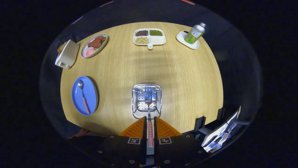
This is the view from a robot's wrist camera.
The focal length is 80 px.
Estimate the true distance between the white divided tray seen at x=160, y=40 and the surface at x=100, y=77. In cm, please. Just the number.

33.0

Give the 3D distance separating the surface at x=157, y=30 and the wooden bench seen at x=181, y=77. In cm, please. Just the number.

30.3

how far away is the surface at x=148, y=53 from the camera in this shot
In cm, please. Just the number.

29.1

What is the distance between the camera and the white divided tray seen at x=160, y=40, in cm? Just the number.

28.7

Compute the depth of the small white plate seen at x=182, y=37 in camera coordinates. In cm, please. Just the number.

29.4

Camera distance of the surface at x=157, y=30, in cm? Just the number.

29.2

